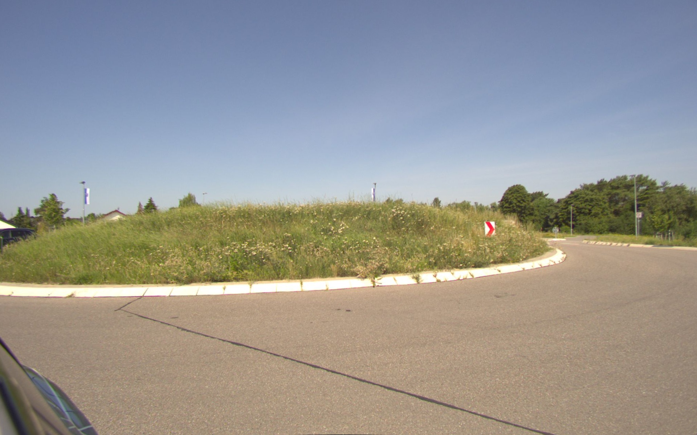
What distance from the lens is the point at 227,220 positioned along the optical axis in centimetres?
1378

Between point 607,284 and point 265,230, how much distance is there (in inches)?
355

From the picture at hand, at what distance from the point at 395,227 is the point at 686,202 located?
81.0 m

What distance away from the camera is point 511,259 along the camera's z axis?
32.6 feet

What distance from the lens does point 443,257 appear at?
924 cm

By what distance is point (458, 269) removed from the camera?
8.70m

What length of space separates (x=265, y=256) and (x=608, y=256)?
1251 cm

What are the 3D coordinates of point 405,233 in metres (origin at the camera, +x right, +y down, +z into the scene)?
(1.94, 0.52, 11.31)

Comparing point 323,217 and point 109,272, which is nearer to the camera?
point 109,272

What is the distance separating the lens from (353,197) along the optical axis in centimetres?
1555

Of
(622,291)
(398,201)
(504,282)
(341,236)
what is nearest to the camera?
(622,291)

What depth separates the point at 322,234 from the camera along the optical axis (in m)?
10.2

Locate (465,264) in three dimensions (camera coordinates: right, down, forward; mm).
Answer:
(3084, 1170, 9109)

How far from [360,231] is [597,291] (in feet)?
20.2

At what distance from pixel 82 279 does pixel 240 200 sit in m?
6.85

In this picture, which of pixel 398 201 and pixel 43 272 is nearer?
pixel 43 272

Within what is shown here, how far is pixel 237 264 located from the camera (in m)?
8.15

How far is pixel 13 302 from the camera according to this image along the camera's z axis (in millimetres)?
6856

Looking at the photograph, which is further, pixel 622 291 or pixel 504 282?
pixel 504 282

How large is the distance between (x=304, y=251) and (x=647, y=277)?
7879 mm

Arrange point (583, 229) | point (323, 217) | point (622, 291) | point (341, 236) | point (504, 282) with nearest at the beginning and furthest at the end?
1. point (622, 291)
2. point (504, 282)
3. point (341, 236)
4. point (323, 217)
5. point (583, 229)

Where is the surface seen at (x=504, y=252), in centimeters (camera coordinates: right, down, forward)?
(435, 95, 975)

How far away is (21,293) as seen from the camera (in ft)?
24.1
